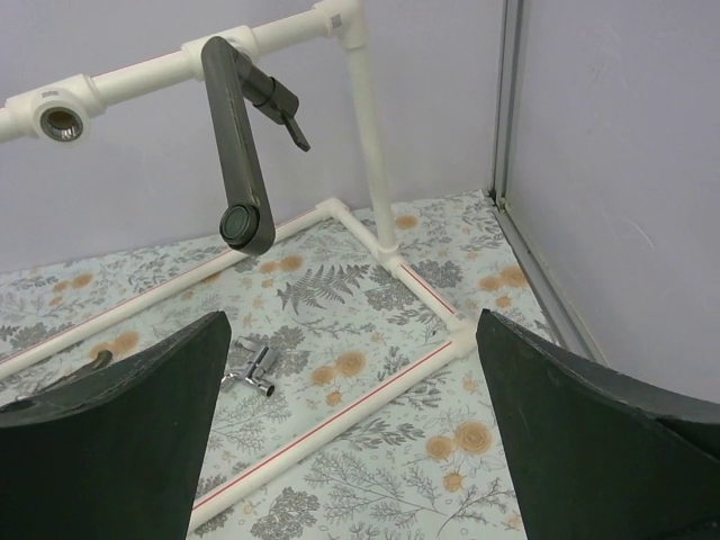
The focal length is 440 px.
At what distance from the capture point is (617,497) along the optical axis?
0.239ft

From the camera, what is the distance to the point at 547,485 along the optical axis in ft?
0.321

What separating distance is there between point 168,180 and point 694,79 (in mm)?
741

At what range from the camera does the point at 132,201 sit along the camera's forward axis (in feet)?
2.614

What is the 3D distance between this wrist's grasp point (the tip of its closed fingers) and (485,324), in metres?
0.044

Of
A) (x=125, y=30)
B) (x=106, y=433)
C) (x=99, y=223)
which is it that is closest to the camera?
(x=106, y=433)

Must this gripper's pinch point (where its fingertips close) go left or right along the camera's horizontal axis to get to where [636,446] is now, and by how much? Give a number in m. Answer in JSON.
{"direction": "right", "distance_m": 0.045}

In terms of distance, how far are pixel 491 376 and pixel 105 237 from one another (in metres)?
0.887

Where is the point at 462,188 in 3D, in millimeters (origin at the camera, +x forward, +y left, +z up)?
(842, -200, 159)

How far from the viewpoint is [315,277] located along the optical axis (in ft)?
2.375

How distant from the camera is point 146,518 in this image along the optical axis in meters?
0.092

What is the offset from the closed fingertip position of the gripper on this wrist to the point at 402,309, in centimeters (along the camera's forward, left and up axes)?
(49.7, -6.7, -3.9)

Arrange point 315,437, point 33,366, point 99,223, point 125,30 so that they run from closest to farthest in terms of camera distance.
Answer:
point 315,437 < point 125,30 < point 33,366 < point 99,223

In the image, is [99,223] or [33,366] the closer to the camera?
[33,366]

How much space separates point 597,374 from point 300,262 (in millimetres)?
680

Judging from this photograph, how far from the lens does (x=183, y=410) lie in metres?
0.111

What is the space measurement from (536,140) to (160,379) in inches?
27.17

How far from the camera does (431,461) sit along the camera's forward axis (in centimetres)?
48.6

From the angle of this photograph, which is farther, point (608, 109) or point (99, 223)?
point (99, 223)

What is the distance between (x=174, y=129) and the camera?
717 mm

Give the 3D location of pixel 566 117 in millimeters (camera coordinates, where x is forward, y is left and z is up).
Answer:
(571, -272, 201)

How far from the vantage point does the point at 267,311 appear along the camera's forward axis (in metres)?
0.687

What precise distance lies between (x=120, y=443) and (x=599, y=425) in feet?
0.287

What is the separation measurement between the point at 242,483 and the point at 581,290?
0.506m

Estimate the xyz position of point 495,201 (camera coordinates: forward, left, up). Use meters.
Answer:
(0.833, -0.260, 0.132)

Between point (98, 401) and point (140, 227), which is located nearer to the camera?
point (98, 401)

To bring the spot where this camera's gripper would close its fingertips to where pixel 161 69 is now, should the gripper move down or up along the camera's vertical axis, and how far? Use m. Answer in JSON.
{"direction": "up", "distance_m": 0.194}
